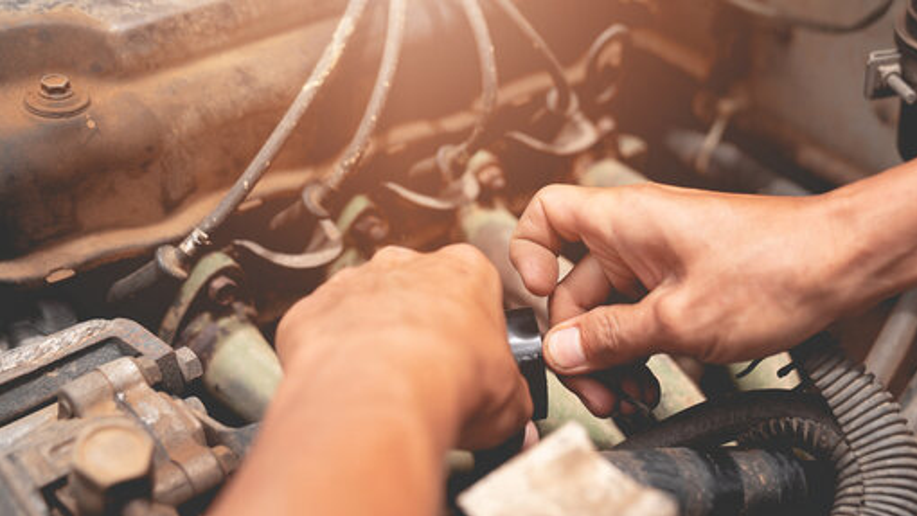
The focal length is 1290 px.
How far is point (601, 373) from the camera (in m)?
0.569
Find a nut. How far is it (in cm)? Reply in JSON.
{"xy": [112, 455], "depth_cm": 42.9}
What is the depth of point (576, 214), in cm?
56.1
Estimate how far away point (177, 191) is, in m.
0.623
